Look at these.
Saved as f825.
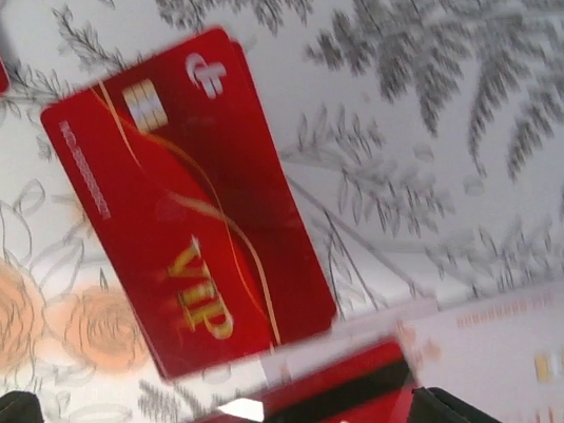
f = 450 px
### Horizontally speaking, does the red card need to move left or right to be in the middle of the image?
Right

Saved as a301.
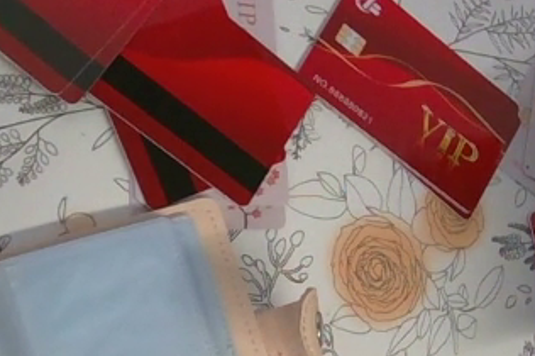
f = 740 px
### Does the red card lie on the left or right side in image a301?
Right

